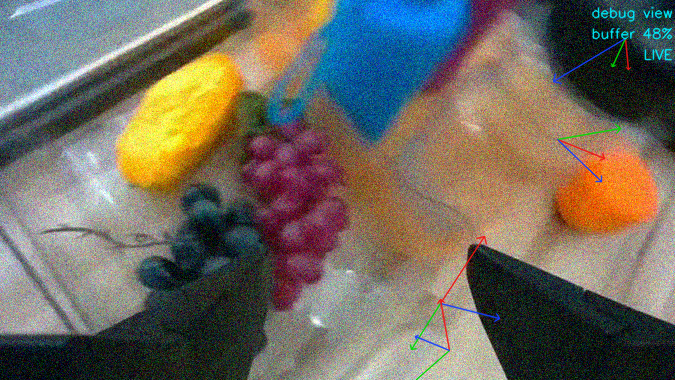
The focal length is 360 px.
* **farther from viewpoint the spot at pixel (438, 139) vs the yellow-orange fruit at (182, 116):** spot at pixel (438, 139)
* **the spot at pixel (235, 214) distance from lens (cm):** 20.3
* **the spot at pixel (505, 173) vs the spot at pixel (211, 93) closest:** spot at pixel (211, 93)
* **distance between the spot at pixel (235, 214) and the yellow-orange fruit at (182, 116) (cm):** 7.9
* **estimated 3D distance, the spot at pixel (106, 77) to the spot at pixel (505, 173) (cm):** 33.7
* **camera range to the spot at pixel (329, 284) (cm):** 26.0
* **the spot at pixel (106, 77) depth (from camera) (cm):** 26.3
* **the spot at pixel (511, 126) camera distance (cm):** 35.2
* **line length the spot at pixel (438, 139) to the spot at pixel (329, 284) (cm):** 16.4
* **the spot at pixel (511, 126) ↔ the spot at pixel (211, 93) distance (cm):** 27.8
